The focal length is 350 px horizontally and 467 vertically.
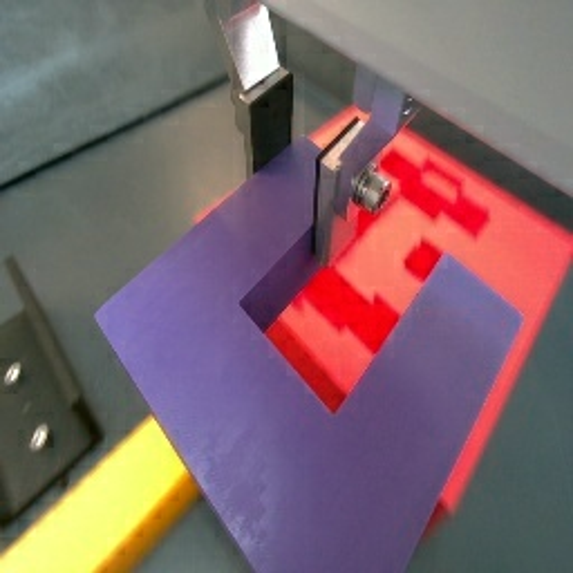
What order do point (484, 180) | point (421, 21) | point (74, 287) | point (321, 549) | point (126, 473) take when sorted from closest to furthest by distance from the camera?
point (421, 21), point (321, 549), point (126, 473), point (74, 287), point (484, 180)

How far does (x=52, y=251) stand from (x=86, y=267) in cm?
3.9

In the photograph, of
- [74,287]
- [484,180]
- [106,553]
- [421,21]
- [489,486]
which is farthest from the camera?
[484,180]

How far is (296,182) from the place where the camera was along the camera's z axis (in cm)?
20.3

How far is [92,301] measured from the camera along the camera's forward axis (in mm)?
306

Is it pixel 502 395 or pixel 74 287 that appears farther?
pixel 74 287

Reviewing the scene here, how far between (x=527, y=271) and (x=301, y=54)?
0.380 m

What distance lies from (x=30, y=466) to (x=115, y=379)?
0.066 meters

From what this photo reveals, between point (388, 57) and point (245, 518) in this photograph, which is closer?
point (388, 57)

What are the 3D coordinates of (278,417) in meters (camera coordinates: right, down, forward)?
(-0.001, 0.040, 0.141)

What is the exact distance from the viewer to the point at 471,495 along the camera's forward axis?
24.0 centimetres

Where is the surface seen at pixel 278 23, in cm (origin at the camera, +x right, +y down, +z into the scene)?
(-0.2, -29.5, 52.0)

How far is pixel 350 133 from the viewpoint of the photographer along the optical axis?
16.8cm

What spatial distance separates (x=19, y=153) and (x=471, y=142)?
501 millimetres

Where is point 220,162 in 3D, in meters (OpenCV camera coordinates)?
(-0.071, -0.111, 0.417)

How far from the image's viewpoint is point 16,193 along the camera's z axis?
37.0 centimetres

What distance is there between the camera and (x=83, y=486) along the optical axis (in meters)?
0.195

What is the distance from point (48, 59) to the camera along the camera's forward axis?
395 mm

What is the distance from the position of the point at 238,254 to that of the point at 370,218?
175 millimetres

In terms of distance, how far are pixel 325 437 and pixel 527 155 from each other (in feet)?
0.319

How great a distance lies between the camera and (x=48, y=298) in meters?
0.304

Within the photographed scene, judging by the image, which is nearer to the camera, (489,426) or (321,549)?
(321,549)

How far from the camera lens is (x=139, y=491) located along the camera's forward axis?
196 mm
